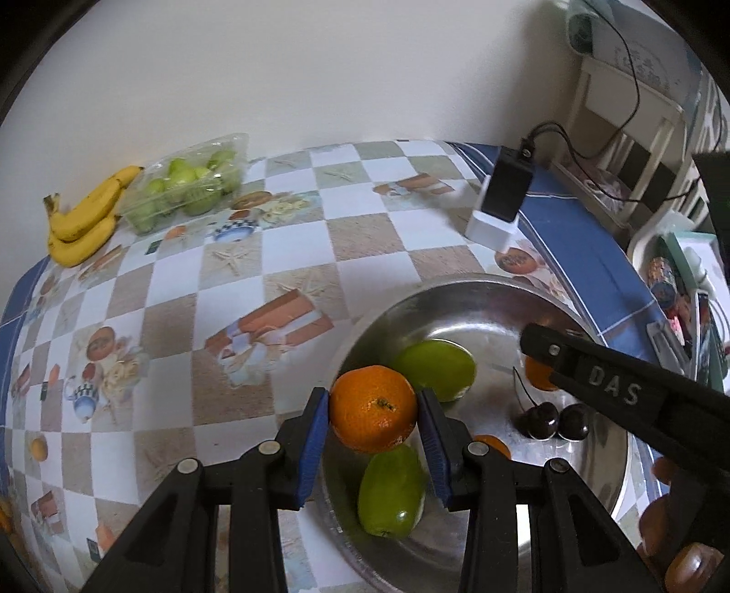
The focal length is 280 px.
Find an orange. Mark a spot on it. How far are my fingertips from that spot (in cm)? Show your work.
Where the fingertips would meet: pixel (369, 394), depth ≈ 13.1 cm
Orange: pixel (373, 406), depth ≈ 10.8 cm
Ahead = object depth - fingertip depth = 10.8 - 13.1 = -2.3 cm
Right of the fingertips ≈ 0.2 cm
Down from the fingertips ≈ -0.1 cm
Total distance = √(ahead² + right² + down²) = √((-2.3)² + 0.2² + (-0.1)²) = 2.3 cm
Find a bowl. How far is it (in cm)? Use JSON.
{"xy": [482, 311], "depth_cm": 20.8}
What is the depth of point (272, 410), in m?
0.175
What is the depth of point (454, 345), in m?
0.170
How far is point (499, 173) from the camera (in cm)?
20.6
